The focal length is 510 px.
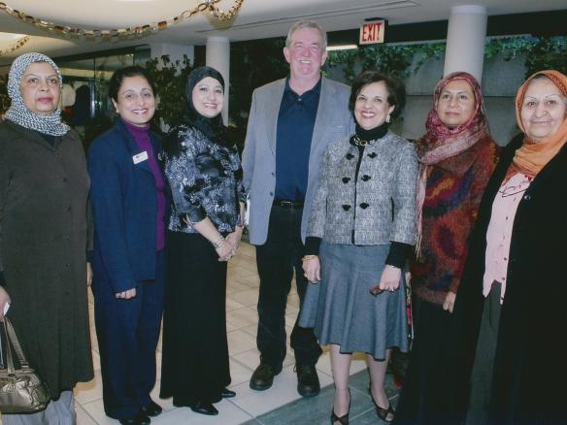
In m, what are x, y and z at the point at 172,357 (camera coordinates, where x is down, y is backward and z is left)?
(0.71, -2.48, 0.54)

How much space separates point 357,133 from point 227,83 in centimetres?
678

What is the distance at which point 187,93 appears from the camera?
2.29 meters

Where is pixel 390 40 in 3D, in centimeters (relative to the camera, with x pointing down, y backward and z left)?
(-221, -648, -137)

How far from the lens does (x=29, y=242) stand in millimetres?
1937

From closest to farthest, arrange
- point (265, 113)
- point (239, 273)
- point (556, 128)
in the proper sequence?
point (556, 128), point (265, 113), point (239, 273)

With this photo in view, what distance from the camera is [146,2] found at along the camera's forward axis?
6245 mm

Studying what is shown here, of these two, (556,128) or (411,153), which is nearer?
(556,128)

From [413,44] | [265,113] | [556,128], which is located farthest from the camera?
[413,44]

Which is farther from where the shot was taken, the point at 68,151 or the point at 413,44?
the point at 413,44

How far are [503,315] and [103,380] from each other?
5.94 feet

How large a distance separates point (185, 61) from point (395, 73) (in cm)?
349

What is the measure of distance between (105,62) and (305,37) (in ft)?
33.8

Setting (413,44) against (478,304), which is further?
(413,44)

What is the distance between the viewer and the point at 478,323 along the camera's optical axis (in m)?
2.13

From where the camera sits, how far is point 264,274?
9.43 feet

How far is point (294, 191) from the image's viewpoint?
2.69m

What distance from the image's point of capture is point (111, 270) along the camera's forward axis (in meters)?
2.18

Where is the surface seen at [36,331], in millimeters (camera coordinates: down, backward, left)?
(468, -1997, 972)

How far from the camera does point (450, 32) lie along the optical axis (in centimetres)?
531

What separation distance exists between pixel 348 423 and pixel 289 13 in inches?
186

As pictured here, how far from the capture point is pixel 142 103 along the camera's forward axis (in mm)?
2239

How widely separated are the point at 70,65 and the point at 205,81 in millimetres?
12045
